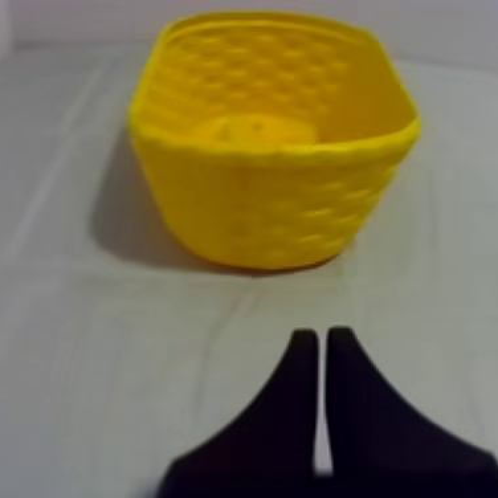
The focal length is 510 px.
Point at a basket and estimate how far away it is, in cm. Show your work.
Pixel: (266, 199)
Endpoints: (131, 141), (416, 141)
Span in the image = 416 - 131 = 285 px
Physical span ~ 18.0 cm
Distance = focal length * physical span / span in the image = 510 * 18.0 / 285 = 32.2 cm
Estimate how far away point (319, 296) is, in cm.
37.1
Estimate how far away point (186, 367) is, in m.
0.315
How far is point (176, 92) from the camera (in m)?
0.431
